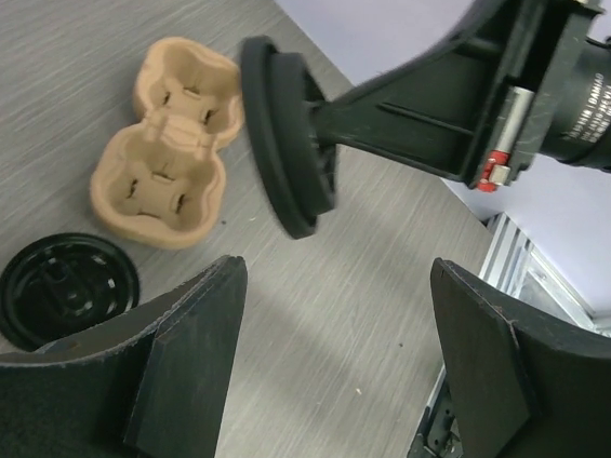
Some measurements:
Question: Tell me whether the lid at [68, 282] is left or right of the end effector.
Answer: Left

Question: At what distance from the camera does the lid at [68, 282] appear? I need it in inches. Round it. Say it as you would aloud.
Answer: Twelve inches

